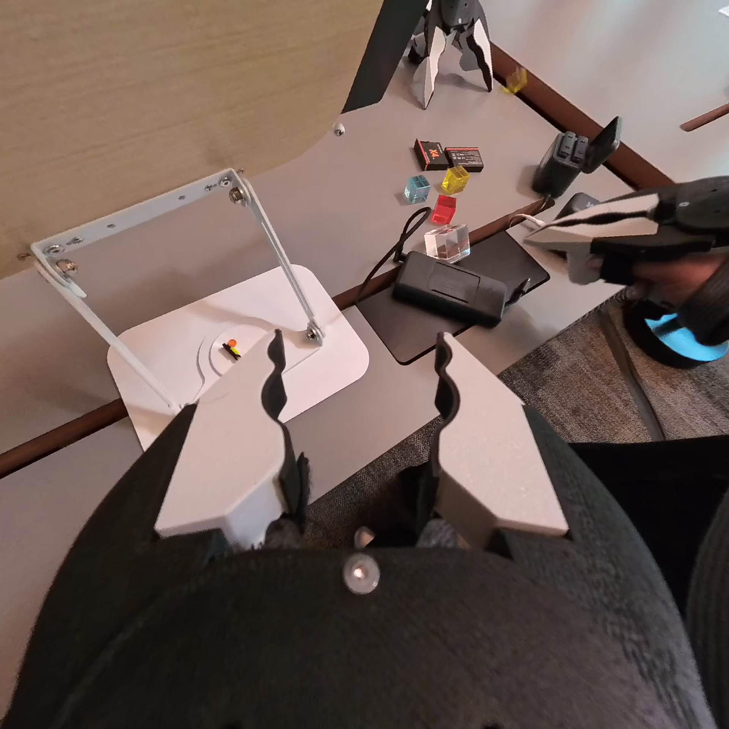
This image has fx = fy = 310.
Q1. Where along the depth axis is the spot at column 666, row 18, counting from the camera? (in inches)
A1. ~29.9 in

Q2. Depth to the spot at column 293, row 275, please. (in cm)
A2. ~27.7 cm

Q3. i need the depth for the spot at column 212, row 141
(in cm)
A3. ~19.9 cm

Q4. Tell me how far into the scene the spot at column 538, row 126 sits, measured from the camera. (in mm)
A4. ~553 mm

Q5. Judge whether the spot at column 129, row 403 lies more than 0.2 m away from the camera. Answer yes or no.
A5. yes

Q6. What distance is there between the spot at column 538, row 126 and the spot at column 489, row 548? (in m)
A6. ~0.736 m

